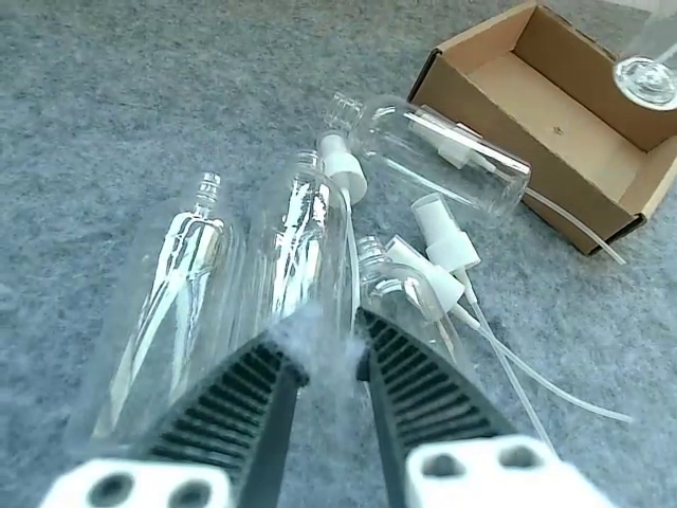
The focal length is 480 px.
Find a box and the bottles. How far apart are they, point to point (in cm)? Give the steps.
Box: at (497, 80), depth: about 36.6 cm
Bottles: at (298, 237), depth: about 18.9 cm
Offset across the image: about 18.6 cm
Depth offset = 36.6 - 18.9 = 17.7 cm
Distance = sqrt(offset across the image^2 + depth offset^2) = sqrt(18.6^2 + 17.7^2) = 25.7 cm
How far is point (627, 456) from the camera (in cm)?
22.0
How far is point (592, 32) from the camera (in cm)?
46.4
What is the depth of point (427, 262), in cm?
22.4
